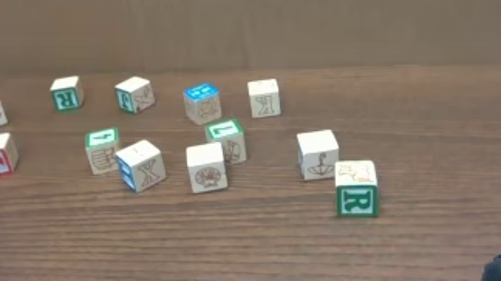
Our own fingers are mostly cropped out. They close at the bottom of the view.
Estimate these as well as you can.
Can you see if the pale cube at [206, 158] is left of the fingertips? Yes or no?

yes

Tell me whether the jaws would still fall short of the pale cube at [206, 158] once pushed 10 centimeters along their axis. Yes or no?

yes

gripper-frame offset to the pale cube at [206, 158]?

3.1 centimeters left, 14.7 centimeters down and 28.1 centimeters forward

